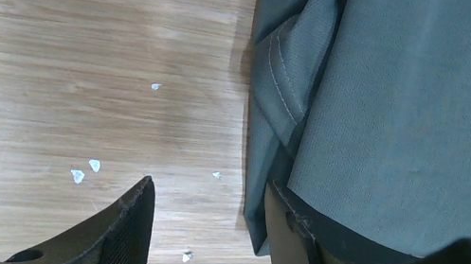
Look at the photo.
In gripper-forward terms, how far away is the grey cloth at (393, 61) from the tips, in cm? Number only.
=> 6.2
Which way must you shift to be aligned with the grey cloth at (393, 61): left or right?
=> right
